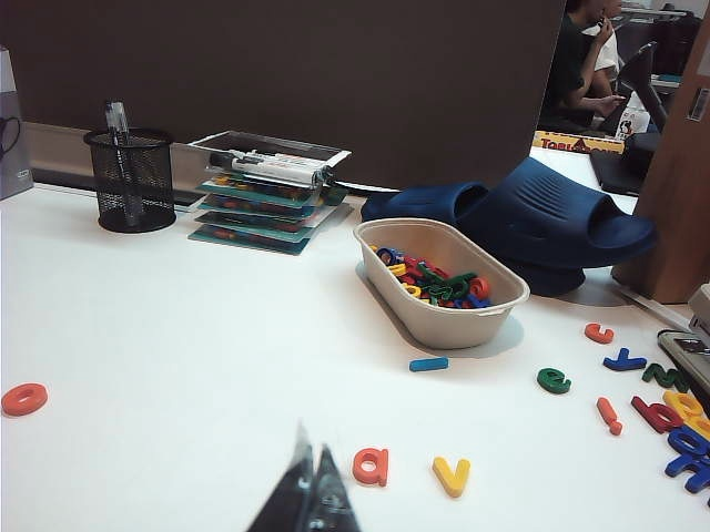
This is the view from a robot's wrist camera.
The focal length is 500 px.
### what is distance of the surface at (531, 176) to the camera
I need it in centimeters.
51.5 cm

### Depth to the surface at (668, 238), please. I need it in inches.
19.6 in

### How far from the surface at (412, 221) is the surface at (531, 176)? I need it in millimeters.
129 mm

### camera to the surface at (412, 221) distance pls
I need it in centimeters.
54.4 cm

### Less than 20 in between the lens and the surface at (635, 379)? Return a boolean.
True

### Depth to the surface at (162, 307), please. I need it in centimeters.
43.6 cm

